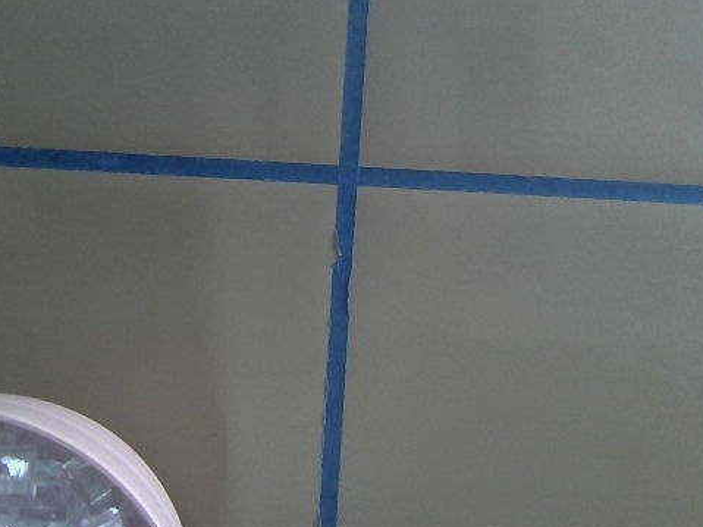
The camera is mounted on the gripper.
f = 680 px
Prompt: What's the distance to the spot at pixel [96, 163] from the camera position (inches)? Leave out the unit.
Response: 13.4

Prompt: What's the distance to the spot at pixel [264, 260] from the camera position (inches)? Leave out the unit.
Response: 13.8

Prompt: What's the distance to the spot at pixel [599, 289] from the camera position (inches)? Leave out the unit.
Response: 14.2

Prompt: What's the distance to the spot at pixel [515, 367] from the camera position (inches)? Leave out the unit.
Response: 14.3

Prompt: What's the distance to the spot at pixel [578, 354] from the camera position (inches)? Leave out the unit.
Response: 14.3

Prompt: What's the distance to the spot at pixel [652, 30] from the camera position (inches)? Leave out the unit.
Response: 13.6

